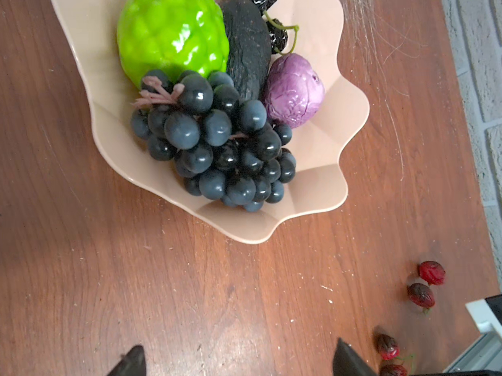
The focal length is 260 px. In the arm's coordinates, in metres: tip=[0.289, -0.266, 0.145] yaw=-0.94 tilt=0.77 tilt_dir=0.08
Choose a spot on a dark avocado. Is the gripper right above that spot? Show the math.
Dark avocado: pixel (248, 60)
Where the gripper would land: (165, 300)
Offset right in the picture ≈ 0.045 m
Offset up in the picture ≈ 0.178 m
Picture right, in the arm's axes = (cos(yaw), sin(yaw)) = (cos(-0.94), sin(-0.94)) = (0.590, -0.808)
Picture up, in the arm's axes = (-sin(yaw), cos(yaw)) = (0.808, 0.590)
Move = offset right · picture right + offset up · picture up = 0.045 · (0.590, -0.808) + 0.178 · (0.808, 0.590) = (0.170, 0.069) m
Goal = tip + move = (0.289, -0.266) + (0.170, 0.069) = (0.459, -0.197) m
Length of the move = √(0.170² + 0.069²) = 0.183 m
Lined up (within 0.02 m)? 0.183 ≥ 0.02, so no
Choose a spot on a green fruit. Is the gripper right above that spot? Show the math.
Green fruit: pixel (172, 36)
Where the gripper would land: (165, 300)
Offset right in the picture ≈ -0.020 m, after correcting for the viewing angle (in raw pixels, the point is right of the landing spot)
Offset up in the picture ≈ 0.154 m
Picture right, in the arm's axes = (cos(yaw), sin(yaw)) = (cos(-0.94), sin(-0.94)) = (0.590, -0.808)
Picture up, in the arm's axes = (-sin(yaw), cos(yaw)) = (0.808, 0.590)
Move = offset right · picture right + offset up · picture up = -0.020 · (0.590, -0.808) + 0.154 · (0.808, 0.590) = (0.113, 0.107) m
Goal = tip + move = (0.289, -0.266) + (0.113, 0.107) = (0.402, -0.159) m
Length of the move = √(0.113² + 0.107²) = 0.156 m
Lined up (within 0.02 m)? 0.156 ≥ 0.02, so no
